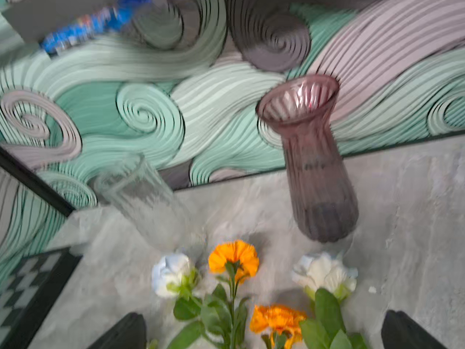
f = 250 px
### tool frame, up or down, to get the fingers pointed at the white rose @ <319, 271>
down

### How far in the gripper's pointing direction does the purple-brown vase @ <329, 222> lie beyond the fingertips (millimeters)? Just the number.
231

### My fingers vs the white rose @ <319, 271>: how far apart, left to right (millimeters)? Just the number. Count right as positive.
71

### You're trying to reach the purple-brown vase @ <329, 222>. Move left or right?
right

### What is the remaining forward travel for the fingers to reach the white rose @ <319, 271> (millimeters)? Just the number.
165

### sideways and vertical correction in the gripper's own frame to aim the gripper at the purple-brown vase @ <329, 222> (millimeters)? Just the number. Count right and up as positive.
(96, -115)

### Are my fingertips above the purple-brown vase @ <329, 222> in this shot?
no

